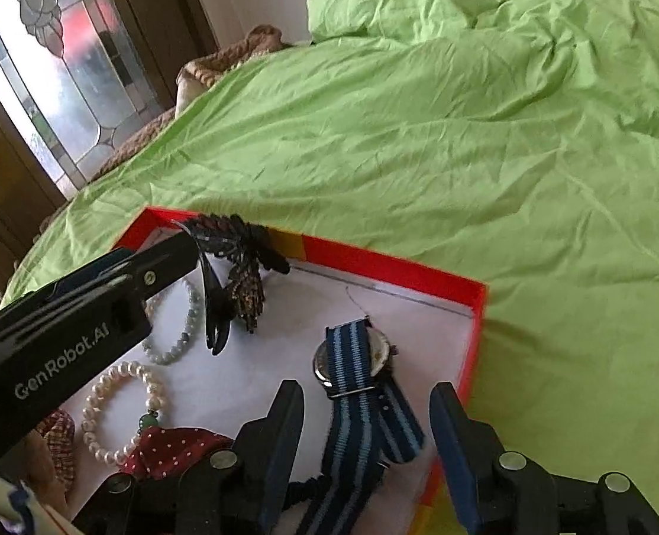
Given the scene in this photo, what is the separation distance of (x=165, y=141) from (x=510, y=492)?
19.10 inches

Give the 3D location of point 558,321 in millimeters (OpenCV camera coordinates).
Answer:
(130, 29, 177)

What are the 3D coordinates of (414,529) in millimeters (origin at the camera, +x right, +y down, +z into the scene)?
(31, 101, 111)

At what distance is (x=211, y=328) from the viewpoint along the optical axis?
0.185 meters

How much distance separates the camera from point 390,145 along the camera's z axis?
30.4cm

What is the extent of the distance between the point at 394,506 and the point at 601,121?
393 millimetres

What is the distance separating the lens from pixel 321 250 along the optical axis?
21.6 centimetres

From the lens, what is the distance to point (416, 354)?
18.4cm

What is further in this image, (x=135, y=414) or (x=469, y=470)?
(x=135, y=414)

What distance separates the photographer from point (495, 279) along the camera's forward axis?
205mm

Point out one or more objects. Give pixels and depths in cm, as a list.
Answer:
- blue striped strap (354,391): 15.4 cm

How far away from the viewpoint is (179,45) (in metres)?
0.811

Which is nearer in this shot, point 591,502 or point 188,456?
point 591,502

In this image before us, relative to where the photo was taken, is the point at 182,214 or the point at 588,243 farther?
the point at 182,214

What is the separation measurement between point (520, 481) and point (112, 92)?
102.3 cm

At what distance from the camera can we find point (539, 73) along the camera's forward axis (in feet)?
0.967

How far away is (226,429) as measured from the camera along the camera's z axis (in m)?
0.174

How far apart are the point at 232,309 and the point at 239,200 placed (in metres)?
0.135
